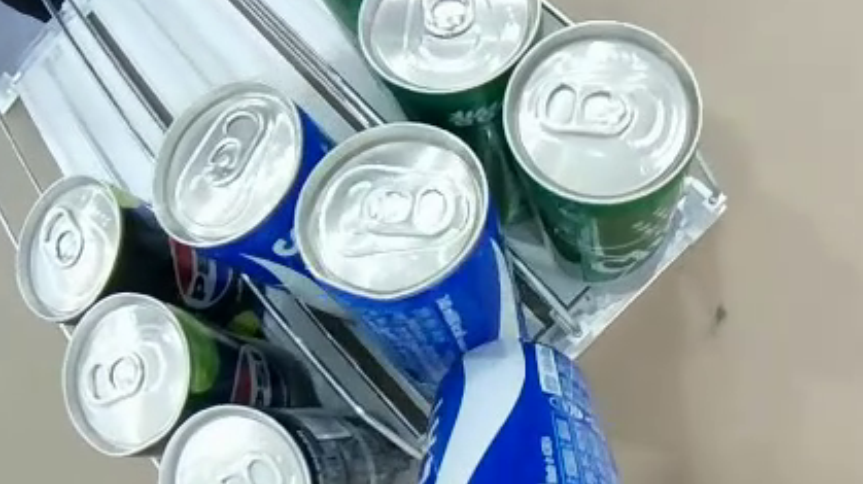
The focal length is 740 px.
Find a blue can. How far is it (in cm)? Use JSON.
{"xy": [398, 239], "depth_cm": 17.7}
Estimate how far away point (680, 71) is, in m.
0.187
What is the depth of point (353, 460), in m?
0.241
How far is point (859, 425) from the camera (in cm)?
30.8
